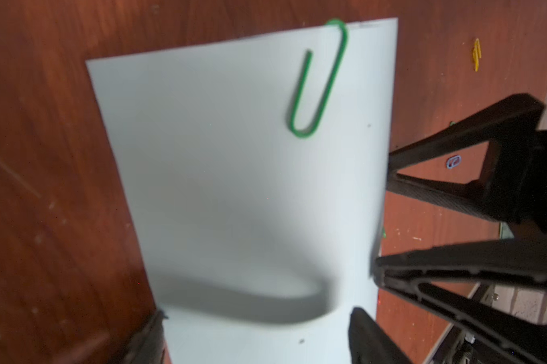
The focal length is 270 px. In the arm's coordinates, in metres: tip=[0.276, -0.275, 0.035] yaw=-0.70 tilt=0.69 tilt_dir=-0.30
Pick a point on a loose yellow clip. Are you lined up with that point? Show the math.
Loose yellow clip: pixel (477, 53)
Where the gripper would land if it went straight down: (228, 286)
Offset right in the picture ≈ 0.237 m
Offset up in the picture ≈ 0.105 m
Picture right, in the arm's axes = (cos(yaw), sin(yaw)) = (cos(-0.70), sin(-0.70)) = (0.765, -0.644)
Picture up, in the arm's axes = (-sin(yaw), cos(yaw)) = (0.644, 0.765)
Move = offset right · picture right + offset up · picture up = 0.237 · (0.765, -0.644) + 0.105 · (0.644, 0.765) = (0.249, -0.072) m
Target = tip + move = (0.276, -0.275) + (0.249, -0.072) = (0.525, -0.347) m
Distance to move = √(0.249² + (-0.072)²) = 0.259 m
Lined up (within 0.02 m)? 0.259 ≥ 0.02, so no
